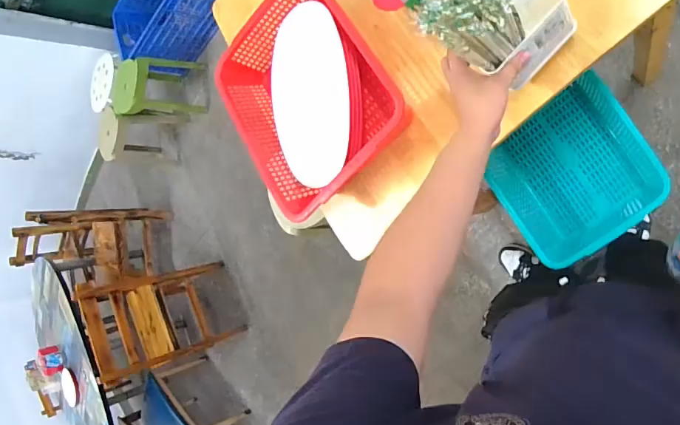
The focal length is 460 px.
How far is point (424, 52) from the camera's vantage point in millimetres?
751

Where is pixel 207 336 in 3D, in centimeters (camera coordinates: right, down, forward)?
(-73.1, 62.8, 228.7)

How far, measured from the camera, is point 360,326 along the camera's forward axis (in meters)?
0.363

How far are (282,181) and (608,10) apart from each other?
617 mm

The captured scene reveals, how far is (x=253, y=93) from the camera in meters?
0.879

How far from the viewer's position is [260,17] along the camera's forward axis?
82.7 cm

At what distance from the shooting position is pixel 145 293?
1.965 m

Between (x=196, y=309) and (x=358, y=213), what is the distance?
161.3 centimetres

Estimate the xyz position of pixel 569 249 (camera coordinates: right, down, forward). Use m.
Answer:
(0.434, 0.074, 0.792)

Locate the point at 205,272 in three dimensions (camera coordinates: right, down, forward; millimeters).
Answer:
(-720, 304, 2307)

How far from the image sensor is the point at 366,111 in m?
0.801

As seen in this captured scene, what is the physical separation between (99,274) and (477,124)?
2352 mm

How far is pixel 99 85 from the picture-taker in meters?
2.160

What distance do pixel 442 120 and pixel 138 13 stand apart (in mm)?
2040

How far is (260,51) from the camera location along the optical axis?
87.9cm

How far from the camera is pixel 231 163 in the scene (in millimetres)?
2142
